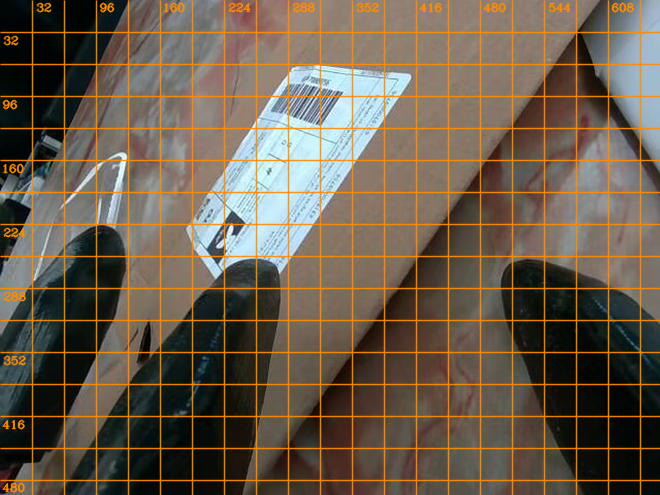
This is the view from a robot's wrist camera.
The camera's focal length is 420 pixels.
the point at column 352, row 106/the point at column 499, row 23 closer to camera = the point at column 499, row 23
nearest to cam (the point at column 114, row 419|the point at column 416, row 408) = the point at column 114, row 419
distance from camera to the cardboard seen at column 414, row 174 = 4.5 inches
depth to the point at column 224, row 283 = 3.1 inches
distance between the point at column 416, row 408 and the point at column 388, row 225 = 1.9 inches
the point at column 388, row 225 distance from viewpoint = 4.5 inches
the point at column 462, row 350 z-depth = 4.1 inches
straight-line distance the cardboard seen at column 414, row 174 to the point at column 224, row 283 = 2.4 inches
